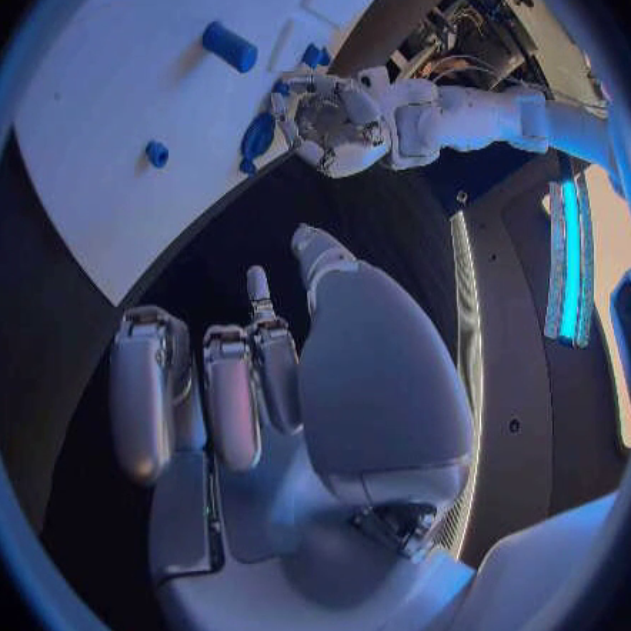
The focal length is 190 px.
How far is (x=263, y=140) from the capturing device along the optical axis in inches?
8.53

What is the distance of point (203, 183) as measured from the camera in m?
0.191

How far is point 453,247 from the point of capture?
6.451ft

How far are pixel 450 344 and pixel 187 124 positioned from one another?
1943mm

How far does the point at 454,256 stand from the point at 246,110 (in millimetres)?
2510

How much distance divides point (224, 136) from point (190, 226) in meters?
0.117

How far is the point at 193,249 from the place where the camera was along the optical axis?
269 mm

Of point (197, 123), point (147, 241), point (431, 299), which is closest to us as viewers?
point (197, 123)

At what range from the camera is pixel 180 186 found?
0.155 meters

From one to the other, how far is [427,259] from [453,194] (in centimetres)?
128.1

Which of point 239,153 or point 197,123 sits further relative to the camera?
point 239,153

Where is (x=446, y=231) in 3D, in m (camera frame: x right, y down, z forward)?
(1.560, -0.782, 1.908)

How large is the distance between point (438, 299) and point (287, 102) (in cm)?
163.3

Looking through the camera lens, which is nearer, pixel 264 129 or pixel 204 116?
pixel 204 116

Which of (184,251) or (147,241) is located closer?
(147,241)

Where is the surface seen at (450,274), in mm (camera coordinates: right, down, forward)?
(1431, -333, 1739)

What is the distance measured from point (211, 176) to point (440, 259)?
1948 mm

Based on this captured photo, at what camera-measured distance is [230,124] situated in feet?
0.516

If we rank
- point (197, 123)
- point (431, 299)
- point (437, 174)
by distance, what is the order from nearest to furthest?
point (197, 123) < point (431, 299) < point (437, 174)

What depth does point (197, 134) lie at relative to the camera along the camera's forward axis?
0.128 m

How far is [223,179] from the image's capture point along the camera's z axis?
22.6cm

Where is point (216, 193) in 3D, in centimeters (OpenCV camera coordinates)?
(-14.3, -14.1, 23.5)

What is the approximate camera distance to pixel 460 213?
6.466 feet
